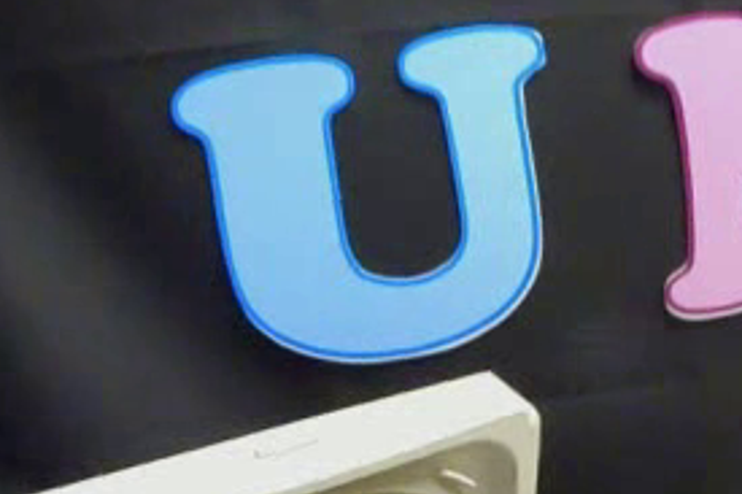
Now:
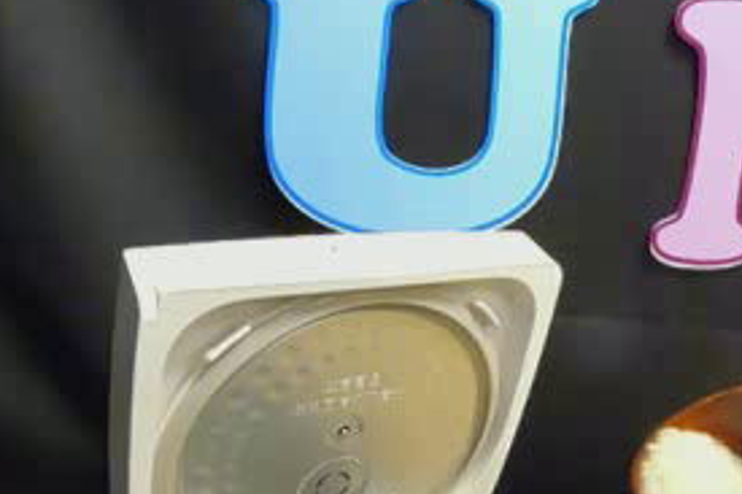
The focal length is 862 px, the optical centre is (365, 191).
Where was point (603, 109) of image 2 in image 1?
[580, 172]
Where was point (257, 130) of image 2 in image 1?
[224, 277]
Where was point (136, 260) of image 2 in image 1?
out of view
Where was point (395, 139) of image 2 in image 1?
[367, 255]
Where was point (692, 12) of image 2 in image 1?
[651, 45]
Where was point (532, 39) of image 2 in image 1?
[486, 116]
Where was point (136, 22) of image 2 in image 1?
[75, 183]
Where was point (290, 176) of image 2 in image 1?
[268, 317]
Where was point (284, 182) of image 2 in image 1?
[264, 324]
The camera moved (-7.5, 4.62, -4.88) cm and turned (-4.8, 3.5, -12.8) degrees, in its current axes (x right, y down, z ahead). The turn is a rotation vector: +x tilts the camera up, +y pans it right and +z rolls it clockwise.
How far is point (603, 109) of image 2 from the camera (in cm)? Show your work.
Same point in image 1: (580, 172)
Lens distortion: too large to triangulate
Depth: about 79.2 cm
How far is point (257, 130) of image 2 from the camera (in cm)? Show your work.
Same point in image 1: (224, 277)
Lens distortion: too large to triangulate
Depth: about 78.0 cm
